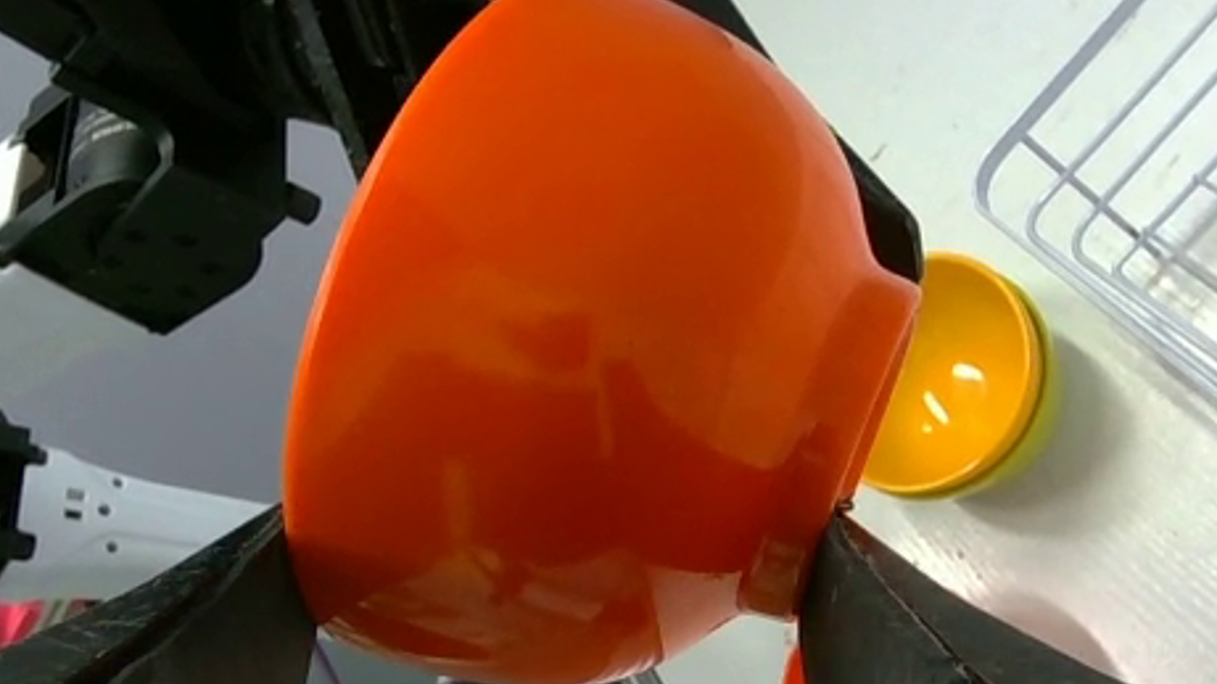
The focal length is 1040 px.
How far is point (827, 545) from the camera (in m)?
0.13
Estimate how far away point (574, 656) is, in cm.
13.0
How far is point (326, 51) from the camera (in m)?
0.20
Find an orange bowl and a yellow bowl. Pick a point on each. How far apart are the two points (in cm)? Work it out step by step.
Orange bowl: pixel (605, 336), depth ≈ 11.4 cm
Yellow bowl: pixel (970, 389), depth ≈ 49.0 cm
Gap across the image ≈ 17.7 cm
Depth gap = 49.0 - 11.4 = 37.6 cm
Straight-line distance = sqrt(gap across the image^2 + depth gap^2) = sqrt(17.7^2 + 37.6^2) = 41.6 cm
